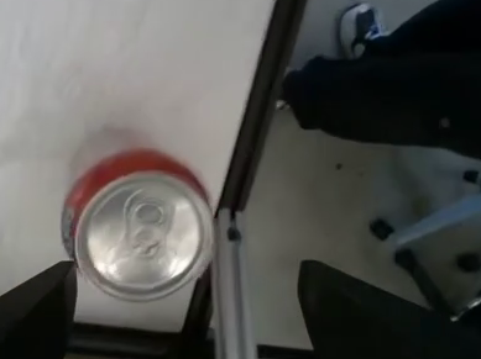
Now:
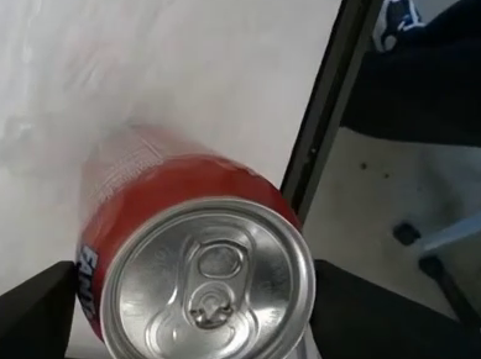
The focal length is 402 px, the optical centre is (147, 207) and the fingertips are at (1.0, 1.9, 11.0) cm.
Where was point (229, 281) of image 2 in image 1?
[156, 226]
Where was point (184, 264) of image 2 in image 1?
[128, 216]
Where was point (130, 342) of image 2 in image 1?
[98, 272]
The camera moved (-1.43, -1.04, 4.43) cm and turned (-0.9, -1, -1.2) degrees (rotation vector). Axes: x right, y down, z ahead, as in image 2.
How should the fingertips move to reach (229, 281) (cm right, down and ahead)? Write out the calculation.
In image 1: (156, 226)
Lens distortion: small
With the camera's turn undone = (156, 226) rotated by (0.9, 1, 1.2) degrees = (163, 220)
Disparity in x = 163 - 229 = -66 px
Pixels from centre = 163 - 147 = 16 px
Depth = (focal length × move right - pixels from centre × move ahead) / disparity = (402 × (-1.43) - 16 × 4.43) / (-66) = (-574.86 - 70.88) / (-66) = -645.74 / (-66) = 9.8 cm
Right of the camera = (x - centre x) × depth / focal length = (229 - 147) × 9.8 / 402 = 2.0 cm
Down from the camera = (y - centre y) × depth / focal length = (281 - 207) × 9.8 / 402 = 1.8 cm
From the fingertips = (right, down, depth) - fingertips = (2.0, 1.8, 9.8) - (1.0, 1.9, 11.0) = (1.0, -0.1, -1.2) cm
Between the fingers? yes
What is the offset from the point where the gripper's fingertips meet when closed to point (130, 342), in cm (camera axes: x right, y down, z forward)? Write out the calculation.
In image 1: (98, 272)
Lens distortion: small
With the camera's turn undone = (98, 272) rotated by (0.9, 1, 1.2) degrees = (104, 264)
Disparity in y = 264 - 342 = -78 px
Pixels from centre = 264 - 207 = 57 px
Depth = (focal length × move down - pixels from centre × move ahead) / disparity = (402 × (-1.04) - 57 × 4.43) / (-78) = (-418.08 - 252.51) / (-78) = -670.59 / (-78) = 8.6 cm
Right of the camera = (x - centre x) × depth / focal length = (130 - 147) × 8.6 / 402 = -0.4 cm
Down from the camera = (y - centre y) × depth / focal length = (342 - 207) × 8.6 / 402 = 2.9 cm
From the fingertips = (right, down, depth) - fingertips = (-0.4, 2.9, 8.6) - (1.0, 1.9, 11.0) = (-1.4, 1.0, -2.4) cm
Between the fingers? maybe
